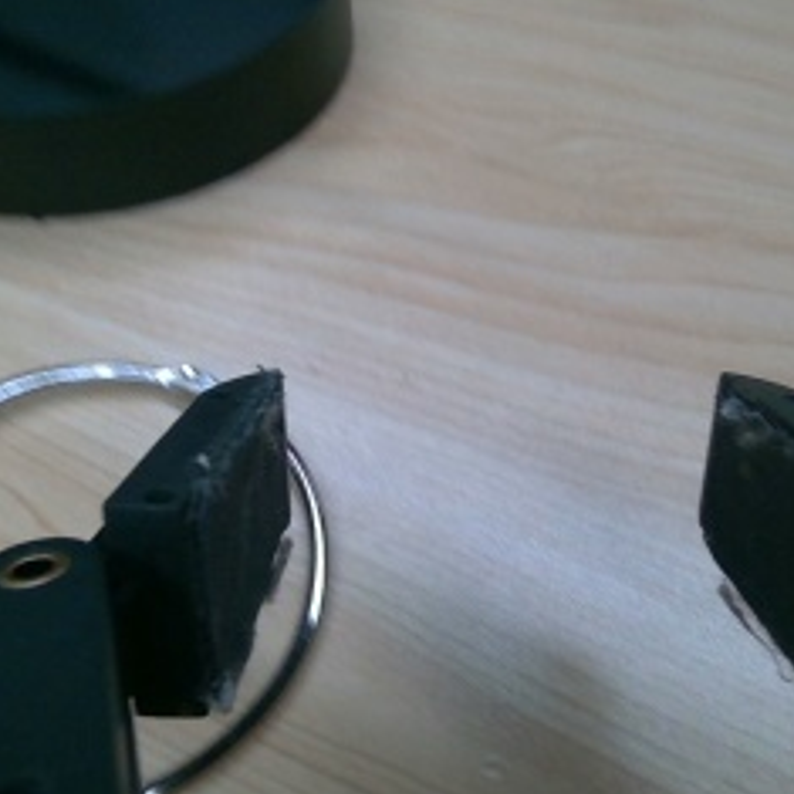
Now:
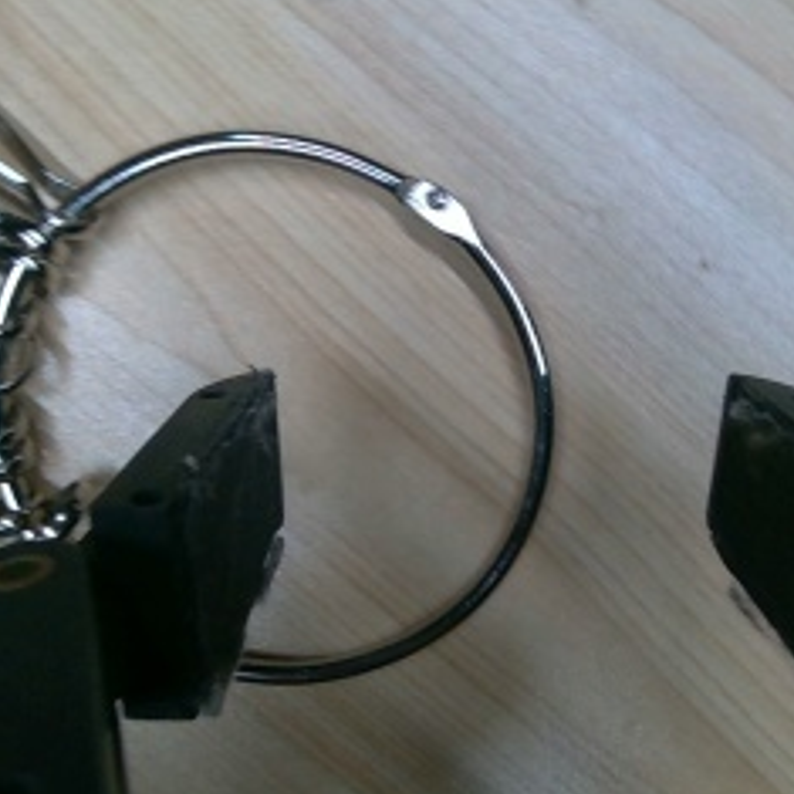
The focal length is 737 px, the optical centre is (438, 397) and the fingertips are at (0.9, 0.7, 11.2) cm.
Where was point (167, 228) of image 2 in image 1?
out of view
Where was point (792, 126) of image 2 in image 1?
[494, 302]
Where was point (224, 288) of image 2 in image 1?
[38, 485]
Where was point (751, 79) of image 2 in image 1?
[425, 278]
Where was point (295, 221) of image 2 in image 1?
[97, 428]
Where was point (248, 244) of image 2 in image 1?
[58, 451]
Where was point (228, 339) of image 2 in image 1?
[41, 520]
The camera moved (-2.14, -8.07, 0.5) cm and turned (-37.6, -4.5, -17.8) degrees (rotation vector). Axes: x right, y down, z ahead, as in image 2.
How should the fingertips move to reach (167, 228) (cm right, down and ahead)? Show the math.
Same point in image 1: out of view, so can't triangulate
Estimated depth: about 11.9 cm
Right of the camera = (x - centre x) * depth / focal length = (167 - 438) * 11.9 / 737 = -4.4 cm
Down from the camera = (y - centre y) * depth / focal length = (228 - 397) * 11.9 / 737 = -2.7 cm
From the fingertips = (right, down, depth) - fingertips = (-4.4, -2.7, 11.9) - (0.9, 0.7, 11.2) = (-5.3, -3.4, 0.7) cm
Is that point where the fingertips would close? no
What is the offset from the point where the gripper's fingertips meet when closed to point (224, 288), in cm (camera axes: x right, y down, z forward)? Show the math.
Same point in image 1: (38, 485)
Lens distortion: small
Corrected for the turn = (38, 485) rotated by (37.6, 4.5, 17.8) degrees = (110, -180)
Shift in y = -180 - 288 = -468 px
Pixels from centre = -180 - 397 = -577 px
Depth = (focal length * move down - pixels from centre * move ahead) / shift = (737 * (-8.07) - (-577) * 0.5) / (-468) = (-5947.59 - (-288.5)) / (-468) = -5659.09 / (-468) = 12.1 cm
Right of the camera = (x - centre x) * depth / focal length = (224 - 438) * 12.1 / 737 = -3.5 cm
Down from the camera = (y - centre y) * depth / focal length = (288 - 397) * 12.1 / 737 = -1.8 cm
From the fingertips = (right, down, depth) - fingertips = (-3.5, -1.8, 12.1) - (0.9, 0.7, 11.2) = (-4.4, -2.5, 0.9) cm
Is that point where the fingertips would close? no
